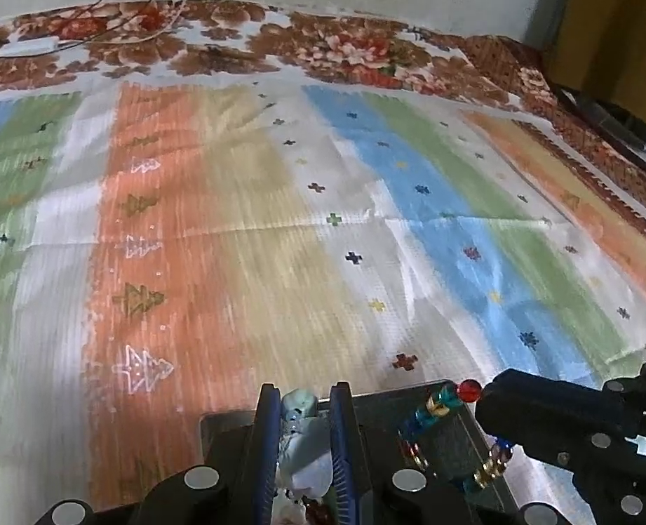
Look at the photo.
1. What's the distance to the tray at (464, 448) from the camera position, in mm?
202 mm
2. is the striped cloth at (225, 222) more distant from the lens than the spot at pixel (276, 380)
yes
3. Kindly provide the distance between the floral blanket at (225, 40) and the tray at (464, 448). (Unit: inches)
35.0 in
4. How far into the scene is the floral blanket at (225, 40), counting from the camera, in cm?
82.0 cm
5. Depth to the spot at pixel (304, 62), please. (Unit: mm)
826 mm
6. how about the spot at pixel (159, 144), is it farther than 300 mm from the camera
yes
